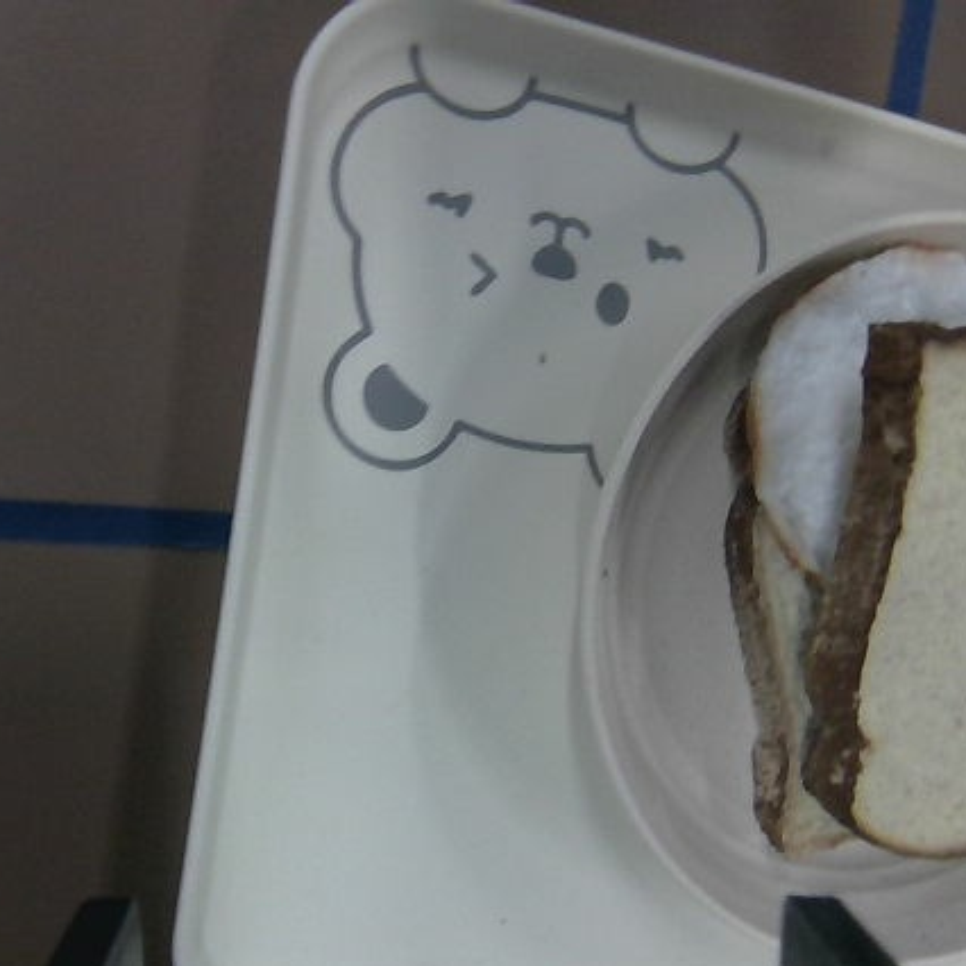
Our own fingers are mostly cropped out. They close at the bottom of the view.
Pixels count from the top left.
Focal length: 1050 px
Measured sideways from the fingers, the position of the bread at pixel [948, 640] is 124 mm right.
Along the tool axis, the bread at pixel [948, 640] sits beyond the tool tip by 93 mm.
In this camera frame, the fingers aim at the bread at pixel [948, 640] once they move up.
